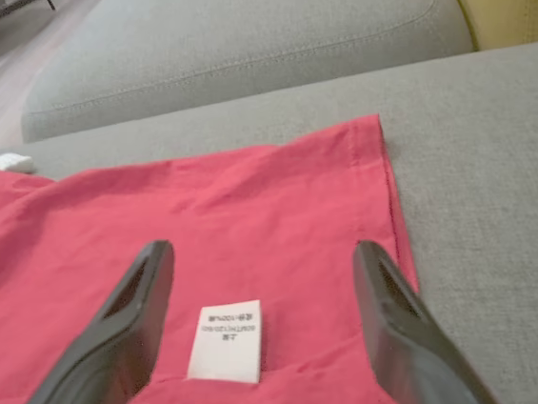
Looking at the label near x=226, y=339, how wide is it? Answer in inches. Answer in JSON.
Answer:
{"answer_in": 1.1}
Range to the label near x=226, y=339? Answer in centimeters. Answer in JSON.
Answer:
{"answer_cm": 18.3}
